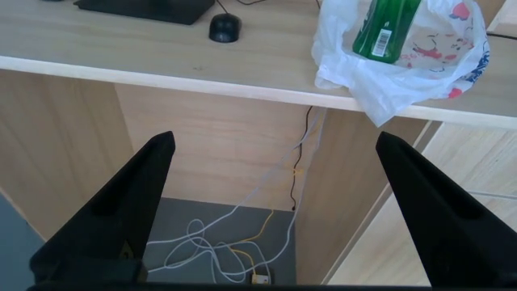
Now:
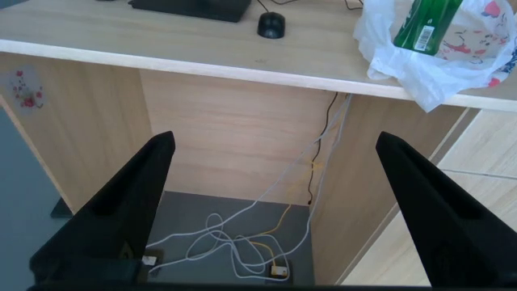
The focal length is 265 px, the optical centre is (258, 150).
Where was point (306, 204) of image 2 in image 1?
[290, 209]
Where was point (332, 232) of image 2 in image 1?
[311, 241]
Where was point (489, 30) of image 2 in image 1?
[459, 33]
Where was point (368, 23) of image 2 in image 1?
[322, 26]
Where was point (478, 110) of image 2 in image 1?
[440, 123]
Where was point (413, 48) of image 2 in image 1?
[370, 53]
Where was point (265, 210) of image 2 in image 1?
[248, 216]
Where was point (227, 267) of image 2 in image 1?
[206, 275]
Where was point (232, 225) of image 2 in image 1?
[213, 231]
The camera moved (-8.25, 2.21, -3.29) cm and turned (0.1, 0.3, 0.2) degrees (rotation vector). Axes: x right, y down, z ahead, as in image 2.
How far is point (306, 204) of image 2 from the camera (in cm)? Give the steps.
In image 1: (290, 209)
Lens distortion: small
Without the rotation = (290, 209) rotated by (-0.1, -0.3, -0.2) degrees = (289, 209)
Shift in x = 289 - 306 = -17 px
Pixels from centre = 289 - 258 = 31 px
Depth = (focal length × move right - pixels from centre × move ahead) / shift = (265 × (-8.25) - 31 × (-3.29)) / (-17) = (-2186.25 - (-101.99)) / (-17) = -2084.26 / (-17) = 122.6 cm
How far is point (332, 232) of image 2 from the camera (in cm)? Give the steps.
In image 1: (311, 241)
Lens distortion: small
Without the rotation = (311, 241) rotated by (-0.1, -0.3, -0.2) degrees = (310, 241)
Shift in x = 310 - 332 = -22 px
Pixels from centre = 310 - 258 = 52 px
Depth = (focal length × move right - pixels from centre × move ahead) / shift = (265 × (-8.25) - 52 × (-3.29)) / (-22) = (-2186.25 - (-171.08)) / (-22) = -2015.17 / (-22) = 91.6 cm
